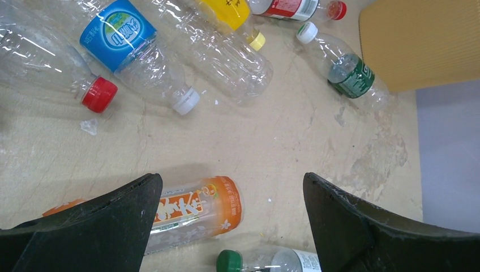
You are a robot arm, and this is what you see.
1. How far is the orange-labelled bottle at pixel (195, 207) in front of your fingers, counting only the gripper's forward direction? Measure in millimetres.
About 29 millimetres along the axis.
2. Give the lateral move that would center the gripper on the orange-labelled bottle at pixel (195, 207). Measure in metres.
Something like 0.040 metres to the left.
